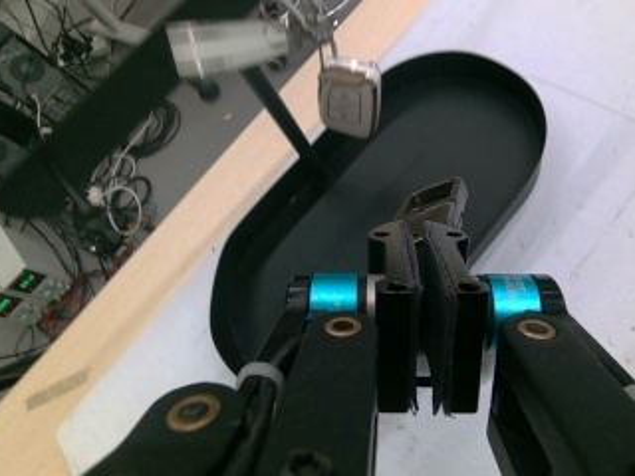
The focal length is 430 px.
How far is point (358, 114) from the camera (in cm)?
26.4
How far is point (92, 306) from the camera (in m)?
0.40
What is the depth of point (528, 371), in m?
0.06
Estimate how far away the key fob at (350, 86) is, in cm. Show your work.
Actual size ≈ 4.5 cm
Endpoints: (345, 134), (353, 61)
Size in the image = √((353 − 345)² + (134 − 61)²) = 73 px
Distance = focal length × actual size ÷ size in the image = 430 × 4.5 ÷ 73 = 26.5 cm
